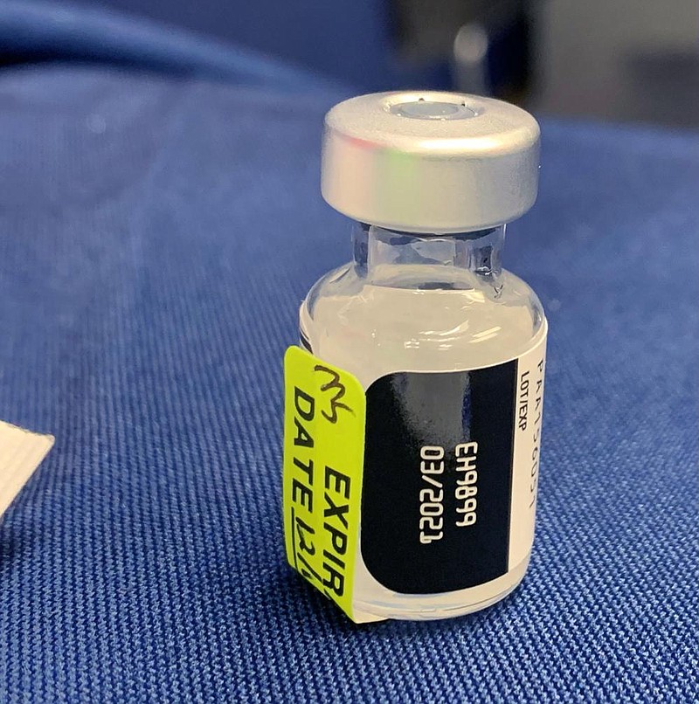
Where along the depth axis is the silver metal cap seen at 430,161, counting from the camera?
8.4 cm

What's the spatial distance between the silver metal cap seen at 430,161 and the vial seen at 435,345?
1.3 cm

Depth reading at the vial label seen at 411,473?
9.2 cm

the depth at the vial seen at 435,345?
9.1 cm

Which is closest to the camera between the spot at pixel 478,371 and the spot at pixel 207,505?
the spot at pixel 478,371

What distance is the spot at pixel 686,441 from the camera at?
12.2 cm

